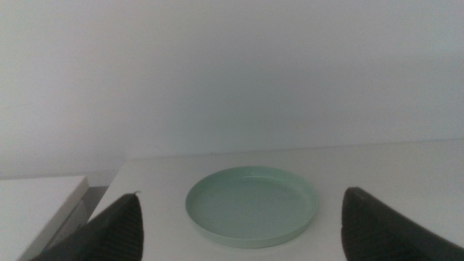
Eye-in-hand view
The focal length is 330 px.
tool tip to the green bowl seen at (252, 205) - 36.3 cm
